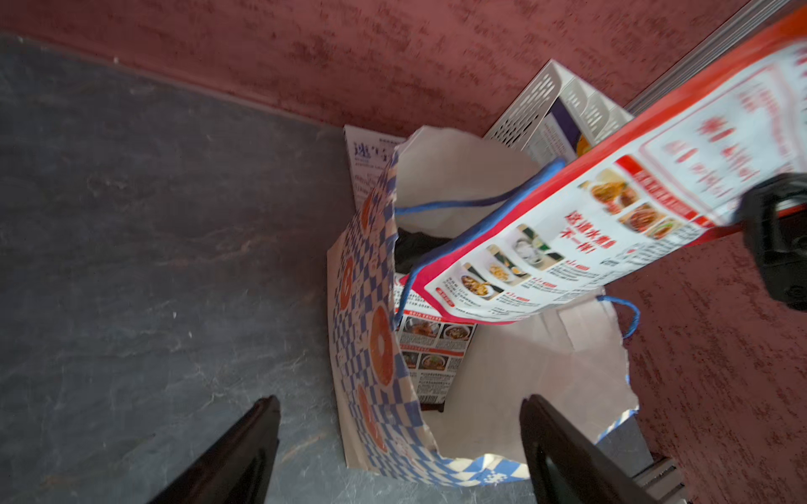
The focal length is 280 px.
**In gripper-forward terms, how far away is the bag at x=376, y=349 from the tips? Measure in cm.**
Looks like 7.7 cm.

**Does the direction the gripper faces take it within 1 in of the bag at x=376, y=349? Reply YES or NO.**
NO

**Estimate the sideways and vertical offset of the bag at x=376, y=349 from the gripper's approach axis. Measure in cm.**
The gripper should go 1.6 cm to the left and 5.0 cm down.

